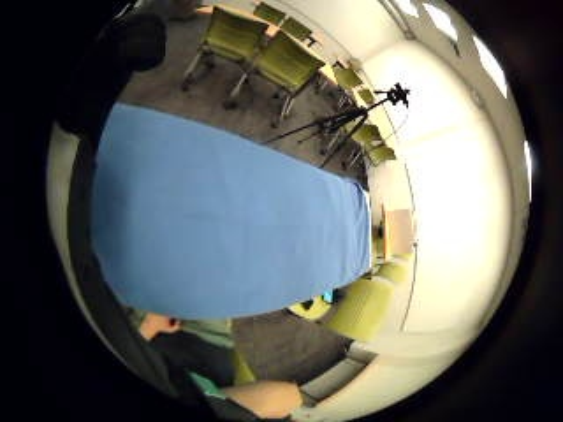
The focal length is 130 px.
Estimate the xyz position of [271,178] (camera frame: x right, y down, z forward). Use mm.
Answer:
(-39, -68, 362)

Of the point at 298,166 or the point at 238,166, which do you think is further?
the point at 298,166

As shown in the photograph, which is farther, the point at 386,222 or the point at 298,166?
the point at 386,222

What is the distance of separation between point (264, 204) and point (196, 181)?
17.0cm

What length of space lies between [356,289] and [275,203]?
1050 mm

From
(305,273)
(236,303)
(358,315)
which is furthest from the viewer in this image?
(358,315)

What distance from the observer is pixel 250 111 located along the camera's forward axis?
1127mm

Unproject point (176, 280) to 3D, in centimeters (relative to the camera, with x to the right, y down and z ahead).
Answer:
(-21.4, 15.2, 18.6)

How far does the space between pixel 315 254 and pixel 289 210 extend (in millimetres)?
178

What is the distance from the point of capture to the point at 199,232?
0.767 feet

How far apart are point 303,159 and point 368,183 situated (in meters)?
1.78

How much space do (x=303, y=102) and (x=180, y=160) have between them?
6.770ft

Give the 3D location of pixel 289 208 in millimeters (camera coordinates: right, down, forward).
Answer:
(10, 15, 383)

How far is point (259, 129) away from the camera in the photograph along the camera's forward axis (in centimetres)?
116.7

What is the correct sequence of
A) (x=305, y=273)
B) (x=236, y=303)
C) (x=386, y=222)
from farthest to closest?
(x=386, y=222)
(x=305, y=273)
(x=236, y=303)

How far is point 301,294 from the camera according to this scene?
363 millimetres

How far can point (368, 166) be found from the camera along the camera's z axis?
239.3 centimetres

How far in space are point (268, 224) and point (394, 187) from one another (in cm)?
256.2

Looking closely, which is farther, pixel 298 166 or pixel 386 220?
pixel 386 220

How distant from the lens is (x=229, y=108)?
986mm

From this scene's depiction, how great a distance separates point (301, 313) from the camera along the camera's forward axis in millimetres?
691

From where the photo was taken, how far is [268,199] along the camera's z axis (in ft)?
1.13

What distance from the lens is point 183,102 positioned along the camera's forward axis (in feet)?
2.41
